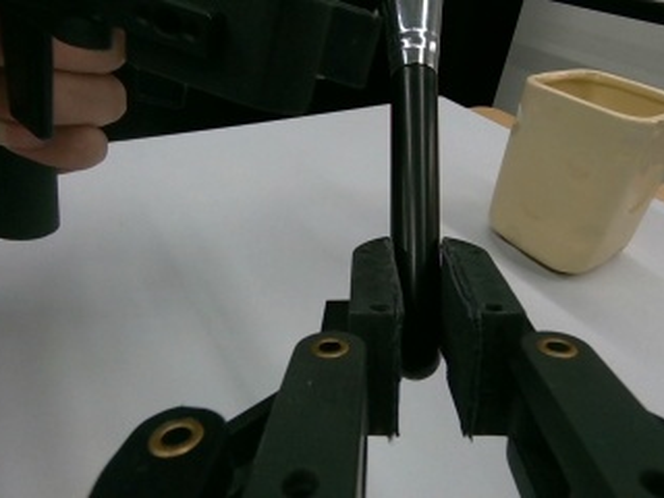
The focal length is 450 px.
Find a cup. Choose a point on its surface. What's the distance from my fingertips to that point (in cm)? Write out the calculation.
Where the fingertips would meet: pixel (412, 283), depth ≈ 11.2 cm
Cup: pixel (602, 127), depth ≈ 23.9 cm
Ahead = object depth - fingertip depth = 23.9 - 11.2 = 12.7 cm
Right of the fingertips ≈ 11.2 cm
Down from the fingertips ≈ -7.4 cm
Total distance = √(ahead² + right² + down²) = √(12.7² + 11.2² + (-7.4)²) = 18.5 cm
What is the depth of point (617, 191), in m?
0.252
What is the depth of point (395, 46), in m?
0.100
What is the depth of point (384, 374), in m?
0.074
